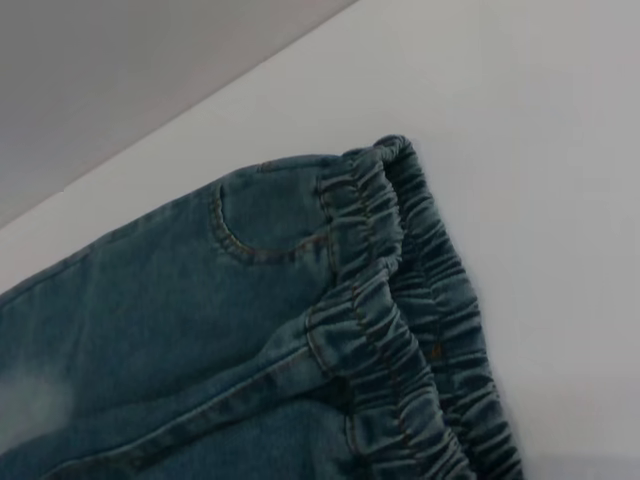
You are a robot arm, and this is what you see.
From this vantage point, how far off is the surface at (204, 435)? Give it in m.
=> 0.300 metres
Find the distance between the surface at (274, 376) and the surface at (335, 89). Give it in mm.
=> 198 millimetres
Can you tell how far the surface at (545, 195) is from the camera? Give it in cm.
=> 28.5 centimetres
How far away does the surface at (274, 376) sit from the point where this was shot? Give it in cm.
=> 28.6 centimetres
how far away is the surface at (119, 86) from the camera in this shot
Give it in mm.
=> 438 millimetres
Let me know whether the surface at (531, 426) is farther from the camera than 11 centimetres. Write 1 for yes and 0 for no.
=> 1
